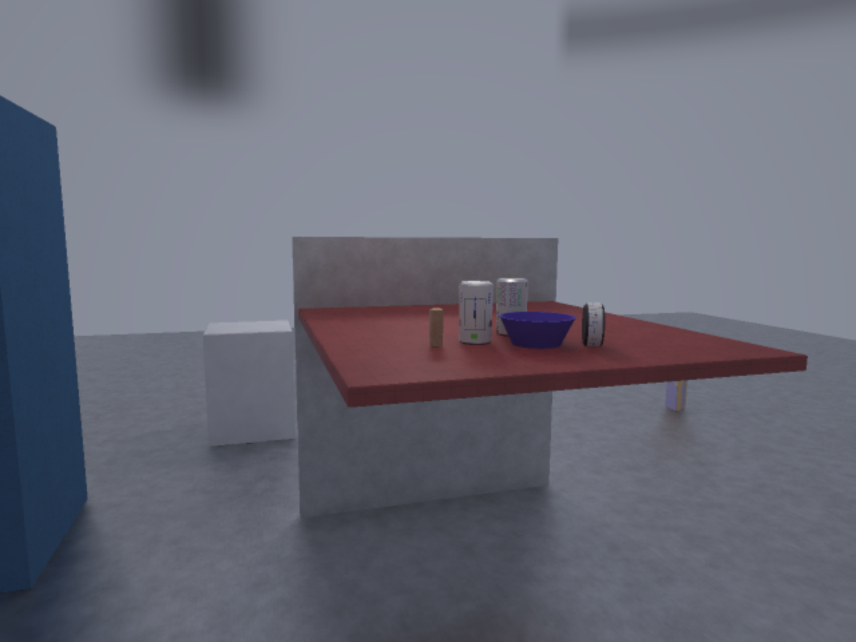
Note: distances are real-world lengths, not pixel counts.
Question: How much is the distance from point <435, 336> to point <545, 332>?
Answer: 8 inches

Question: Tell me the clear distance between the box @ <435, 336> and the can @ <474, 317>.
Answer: 2 inches

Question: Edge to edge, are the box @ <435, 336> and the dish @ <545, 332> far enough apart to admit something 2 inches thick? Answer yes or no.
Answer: yes

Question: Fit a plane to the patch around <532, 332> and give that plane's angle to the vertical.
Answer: 26 deg

